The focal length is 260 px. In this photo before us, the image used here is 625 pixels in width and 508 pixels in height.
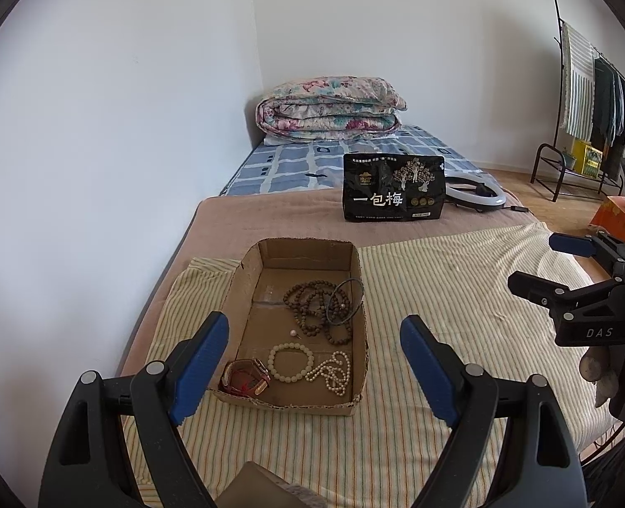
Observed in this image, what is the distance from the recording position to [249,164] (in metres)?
1.017

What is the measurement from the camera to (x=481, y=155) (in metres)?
1.645

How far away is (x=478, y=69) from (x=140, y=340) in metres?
2.269

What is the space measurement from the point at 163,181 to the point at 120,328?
33.0 centimetres

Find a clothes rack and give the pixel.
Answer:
(588, 90)

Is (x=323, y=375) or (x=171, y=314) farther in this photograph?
(x=171, y=314)

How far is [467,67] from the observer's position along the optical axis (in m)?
1.204

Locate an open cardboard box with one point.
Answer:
[354, 261]

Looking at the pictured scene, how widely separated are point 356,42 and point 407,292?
1616 millimetres

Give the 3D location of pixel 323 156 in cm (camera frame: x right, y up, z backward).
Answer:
(4.5, 39.0, -97.4)

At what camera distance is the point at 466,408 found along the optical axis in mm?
55

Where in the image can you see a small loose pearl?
(292,333)

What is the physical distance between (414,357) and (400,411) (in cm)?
22.2

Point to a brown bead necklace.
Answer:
(312, 304)

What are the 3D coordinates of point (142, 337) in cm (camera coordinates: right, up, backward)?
(-28.4, -14.1, -34.4)

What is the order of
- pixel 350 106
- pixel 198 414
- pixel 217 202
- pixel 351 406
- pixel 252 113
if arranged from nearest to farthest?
pixel 351 406, pixel 198 414, pixel 217 202, pixel 350 106, pixel 252 113

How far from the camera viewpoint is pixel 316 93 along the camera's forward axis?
1.016 m

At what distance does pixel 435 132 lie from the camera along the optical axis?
1.571 m

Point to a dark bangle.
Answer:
(347, 304)

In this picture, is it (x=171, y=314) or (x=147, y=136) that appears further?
(x=147, y=136)

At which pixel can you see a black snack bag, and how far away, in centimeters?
[393, 188], 53.1 centimeters

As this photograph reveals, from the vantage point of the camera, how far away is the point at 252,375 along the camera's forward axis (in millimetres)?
275

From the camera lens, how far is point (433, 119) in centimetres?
150.8
